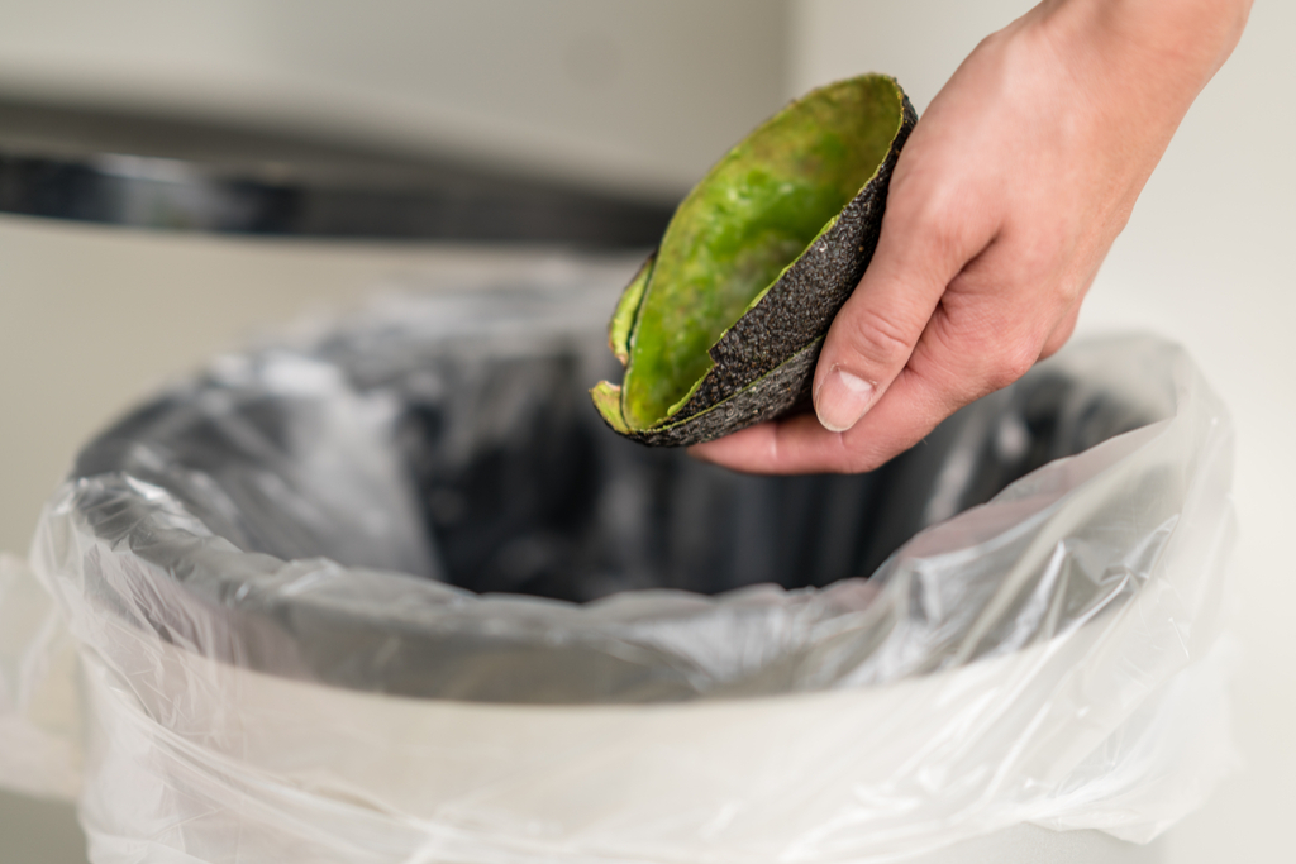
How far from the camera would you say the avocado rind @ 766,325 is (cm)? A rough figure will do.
26 centimeters.
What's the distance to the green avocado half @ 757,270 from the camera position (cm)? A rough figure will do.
30 centimeters.
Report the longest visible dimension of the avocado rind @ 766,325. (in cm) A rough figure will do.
9 centimeters.
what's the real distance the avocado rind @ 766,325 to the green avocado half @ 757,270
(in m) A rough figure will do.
0.04 meters.
